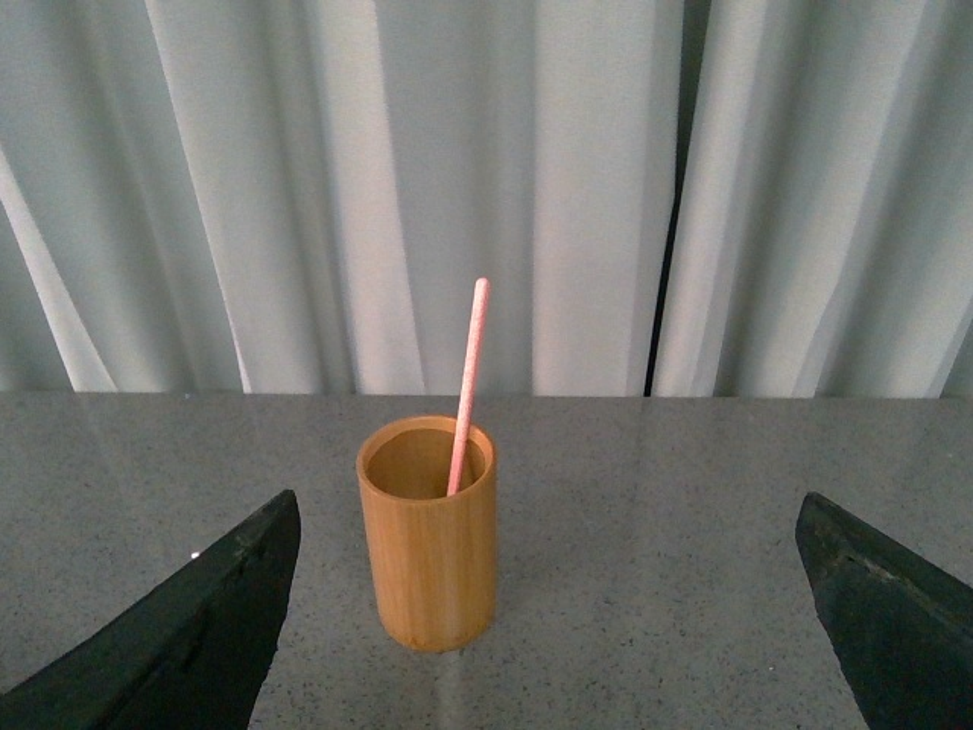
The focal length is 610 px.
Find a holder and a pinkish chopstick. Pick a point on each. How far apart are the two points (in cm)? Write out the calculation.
Holder: at (427, 536), depth ≈ 32.9 cm
Pinkish chopstick: at (470, 379), depth ≈ 36.8 cm
Difference in the image plane ≈ 8.8 cm
Depth difference = 36.8 − 32.9 = 3.9 cm
Total distance = √(difference in the image plane² + depth difference²) = √(8.8² + 3.9²) = 9.6 cm
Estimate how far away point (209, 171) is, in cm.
52.6
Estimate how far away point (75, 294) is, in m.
0.601
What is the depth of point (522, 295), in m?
0.626
